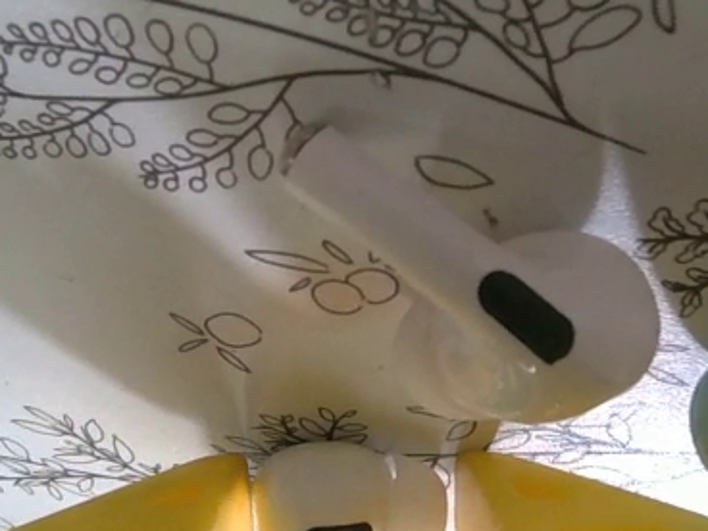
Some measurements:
[INFO] camera-to-small white earbud at x=351, y=512 distance: 3.4 inches.
[INFO] depth to the spot at x=603, y=435: 3.4 inches.
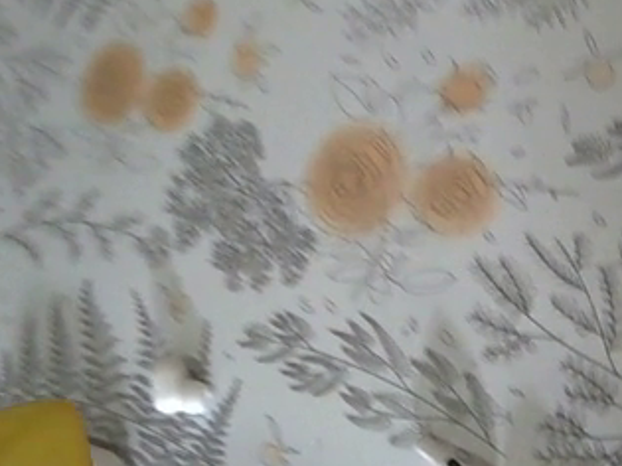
[INFO] camera-to-spot at x=559, y=162 distance: 9.7 inches.
[INFO] depth to the spot at x=441, y=405: 10.2 inches.
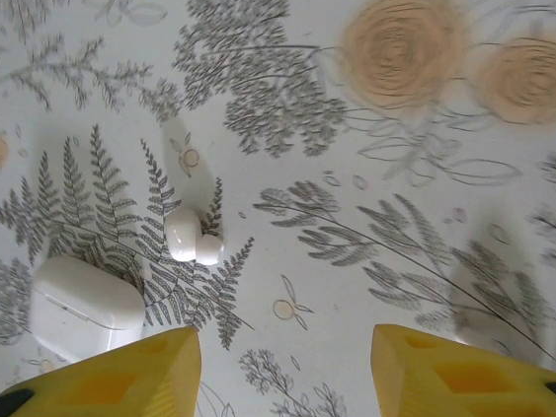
[INFO] camera-to-earbuds at x=190, y=237 distance: 6.1 inches.
[INFO] depth to the spot at x=151, y=241: 6.9 inches.
